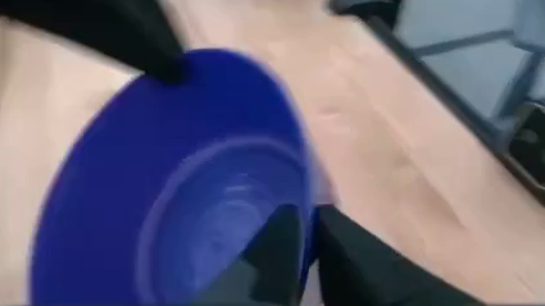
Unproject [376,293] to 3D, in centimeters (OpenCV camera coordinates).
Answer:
(1.6, 2.1, 6.2)

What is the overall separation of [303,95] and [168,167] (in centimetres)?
19.5

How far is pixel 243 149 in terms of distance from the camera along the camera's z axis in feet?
0.520

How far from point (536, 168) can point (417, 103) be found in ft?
0.339

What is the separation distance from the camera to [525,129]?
0.266 metres

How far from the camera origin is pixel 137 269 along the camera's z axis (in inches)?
6.29

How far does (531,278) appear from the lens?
0.765ft

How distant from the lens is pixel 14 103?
335mm

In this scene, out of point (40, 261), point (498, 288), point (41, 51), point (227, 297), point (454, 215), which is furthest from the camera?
point (41, 51)

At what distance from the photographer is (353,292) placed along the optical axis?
72mm

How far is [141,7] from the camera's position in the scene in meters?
0.149

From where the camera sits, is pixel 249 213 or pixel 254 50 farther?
pixel 254 50

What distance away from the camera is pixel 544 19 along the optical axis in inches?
20.29

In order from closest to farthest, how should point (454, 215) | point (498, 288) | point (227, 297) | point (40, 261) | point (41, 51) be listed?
point (227, 297)
point (40, 261)
point (498, 288)
point (454, 215)
point (41, 51)

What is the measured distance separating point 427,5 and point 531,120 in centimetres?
233.1

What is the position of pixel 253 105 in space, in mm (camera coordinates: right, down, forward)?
(-7, -17, 149)

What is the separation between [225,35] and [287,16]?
0.241 feet

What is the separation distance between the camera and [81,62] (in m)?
0.375

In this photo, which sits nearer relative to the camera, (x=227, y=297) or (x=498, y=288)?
(x=227, y=297)

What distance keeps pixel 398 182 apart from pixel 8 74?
338 mm

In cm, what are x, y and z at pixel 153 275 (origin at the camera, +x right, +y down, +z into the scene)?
(-4.6, 4.7, 15.9)

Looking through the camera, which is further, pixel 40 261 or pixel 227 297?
pixel 40 261

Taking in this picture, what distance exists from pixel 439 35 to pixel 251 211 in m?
2.243
